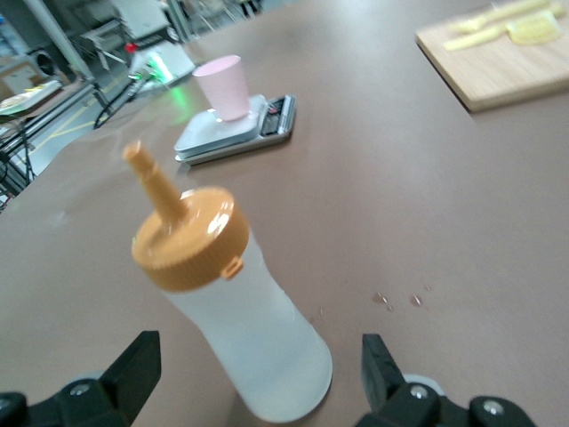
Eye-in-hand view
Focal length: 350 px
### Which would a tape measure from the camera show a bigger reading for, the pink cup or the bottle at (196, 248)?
the pink cup

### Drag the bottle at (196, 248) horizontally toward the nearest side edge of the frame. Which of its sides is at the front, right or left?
left

